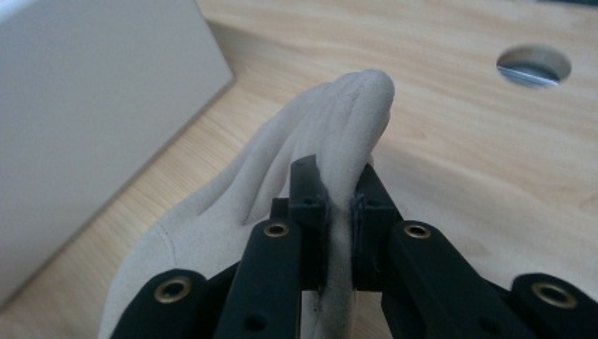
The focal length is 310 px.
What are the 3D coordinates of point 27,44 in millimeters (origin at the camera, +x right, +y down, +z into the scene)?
(-160, -74, 180)

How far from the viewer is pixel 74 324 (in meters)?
0.213

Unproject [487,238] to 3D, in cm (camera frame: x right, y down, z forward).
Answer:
(11.4, 4.1, 18.4)

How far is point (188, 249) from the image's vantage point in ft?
0.629

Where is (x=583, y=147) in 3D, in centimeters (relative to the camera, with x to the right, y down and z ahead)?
(18.8, -1.4, 20.1)

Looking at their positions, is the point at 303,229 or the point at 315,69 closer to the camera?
the point at 303,229

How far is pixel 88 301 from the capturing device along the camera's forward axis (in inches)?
8.67

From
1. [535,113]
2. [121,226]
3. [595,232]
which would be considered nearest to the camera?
[595,232]

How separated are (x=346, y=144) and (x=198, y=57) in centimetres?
22.7

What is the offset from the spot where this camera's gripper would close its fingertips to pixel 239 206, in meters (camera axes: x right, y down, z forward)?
(-0.046, 0.017, 0.079)

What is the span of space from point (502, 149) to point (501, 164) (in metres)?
0.013

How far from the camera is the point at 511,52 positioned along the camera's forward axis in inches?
10.24

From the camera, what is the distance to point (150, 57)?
24.0cm

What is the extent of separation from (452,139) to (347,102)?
0.512 ft

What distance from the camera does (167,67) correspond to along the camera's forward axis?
25.4 cm

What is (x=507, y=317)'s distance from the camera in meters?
0.048

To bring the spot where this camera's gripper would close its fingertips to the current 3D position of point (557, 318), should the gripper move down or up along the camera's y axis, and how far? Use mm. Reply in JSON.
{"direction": "down", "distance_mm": 18}

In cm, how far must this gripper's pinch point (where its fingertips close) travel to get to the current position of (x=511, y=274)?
13.5

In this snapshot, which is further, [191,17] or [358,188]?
[191,17]

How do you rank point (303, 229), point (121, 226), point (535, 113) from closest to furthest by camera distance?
point (303, 229) → point (535, 113) → point (121, 226)

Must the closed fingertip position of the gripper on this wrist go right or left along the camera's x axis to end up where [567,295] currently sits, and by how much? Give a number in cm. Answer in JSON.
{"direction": "right", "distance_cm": 4.0}

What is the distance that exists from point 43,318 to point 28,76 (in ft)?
0.555

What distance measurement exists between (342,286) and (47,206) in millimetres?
246

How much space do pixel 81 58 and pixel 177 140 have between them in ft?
0.337

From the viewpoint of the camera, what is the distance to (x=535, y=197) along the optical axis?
19.0cm

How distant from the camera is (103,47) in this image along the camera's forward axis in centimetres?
21.1
